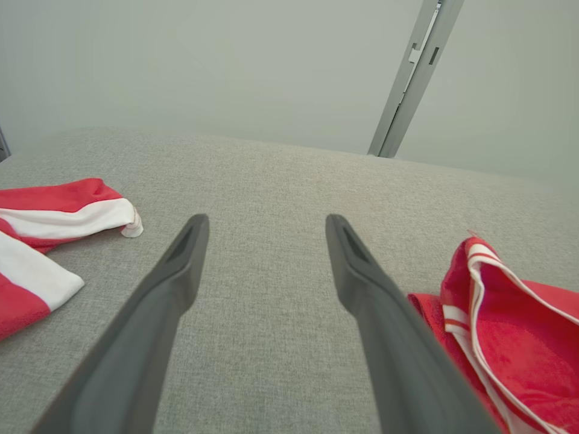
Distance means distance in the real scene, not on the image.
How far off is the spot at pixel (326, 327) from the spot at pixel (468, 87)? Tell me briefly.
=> Somewhere around 70.9cm.
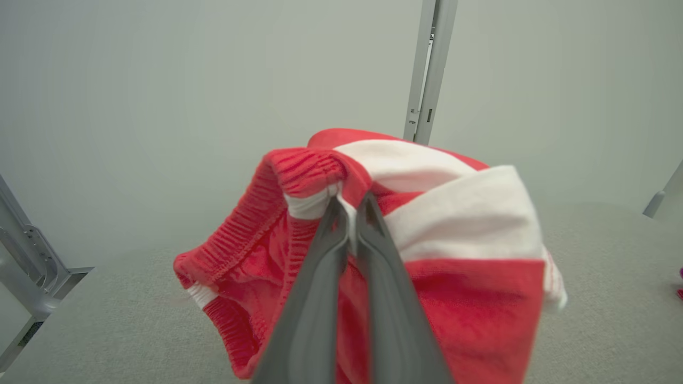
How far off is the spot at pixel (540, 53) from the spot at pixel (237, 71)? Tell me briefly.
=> Somewhere around 72.6cm.
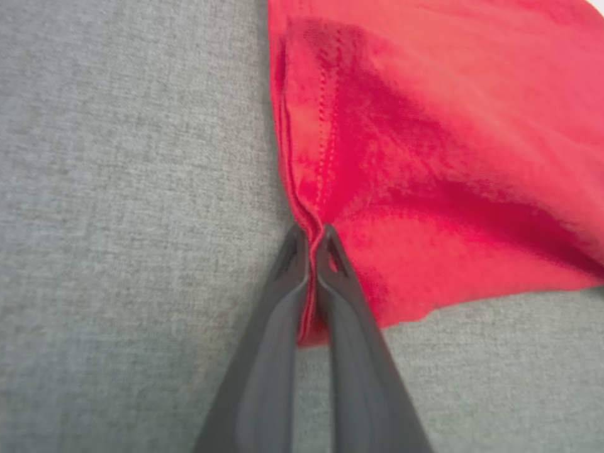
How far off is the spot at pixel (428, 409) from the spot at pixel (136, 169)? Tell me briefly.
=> Somewhere around 11.6cm.
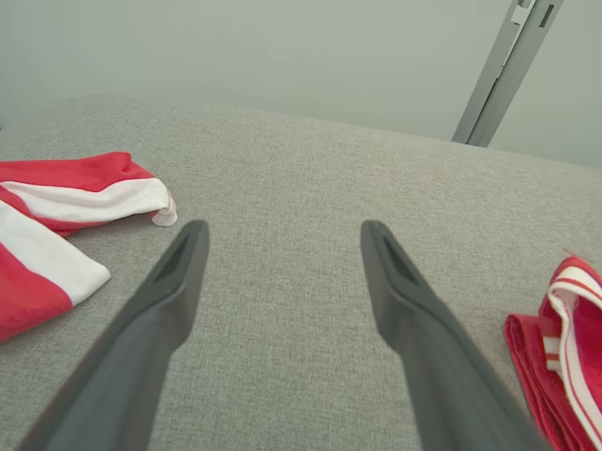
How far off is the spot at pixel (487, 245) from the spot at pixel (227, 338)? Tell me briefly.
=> Somewhere around 20.3cm.
